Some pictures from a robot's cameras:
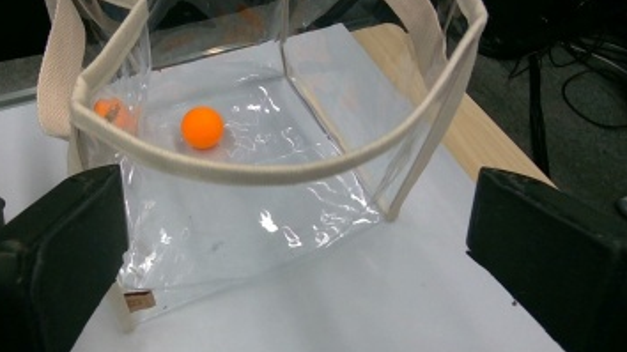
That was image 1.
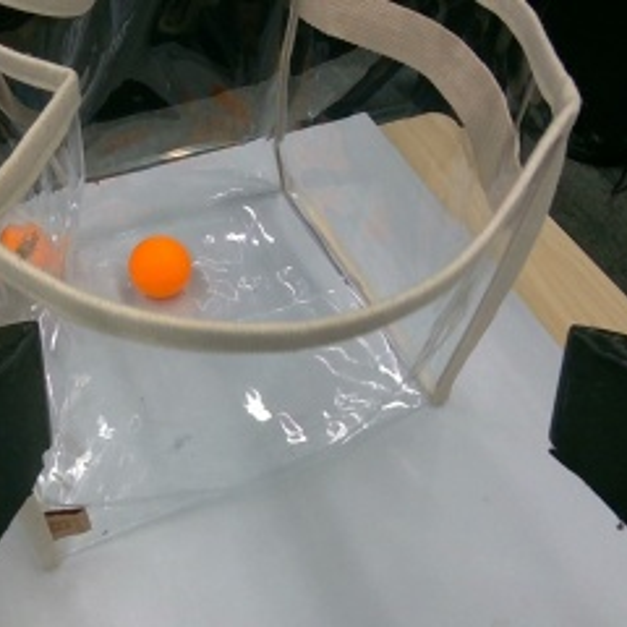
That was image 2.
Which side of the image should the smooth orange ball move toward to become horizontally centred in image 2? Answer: Right
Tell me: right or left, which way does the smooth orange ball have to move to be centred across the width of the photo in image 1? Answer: Right
